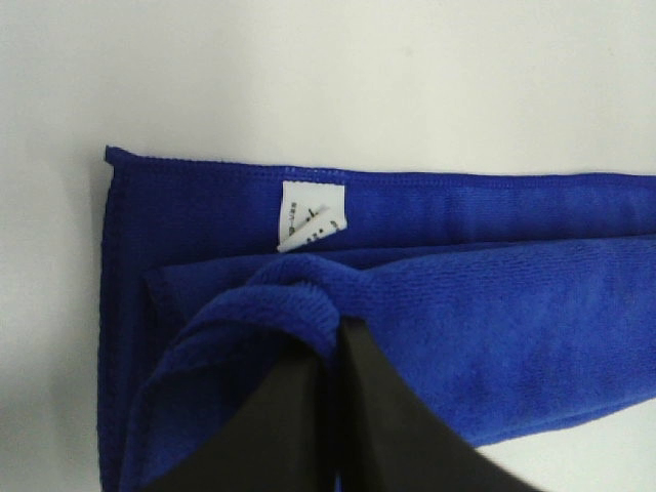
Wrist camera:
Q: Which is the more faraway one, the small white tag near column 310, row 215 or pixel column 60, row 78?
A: the small white tag near column 310, row 215
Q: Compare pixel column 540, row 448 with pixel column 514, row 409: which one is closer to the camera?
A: pixel column 514, row 409
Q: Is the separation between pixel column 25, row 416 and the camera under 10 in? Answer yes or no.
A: yes
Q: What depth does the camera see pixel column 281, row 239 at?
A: 7.2 in
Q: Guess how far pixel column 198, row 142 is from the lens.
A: 6.8 in
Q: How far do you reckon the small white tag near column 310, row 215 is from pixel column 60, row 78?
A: 3.6 in
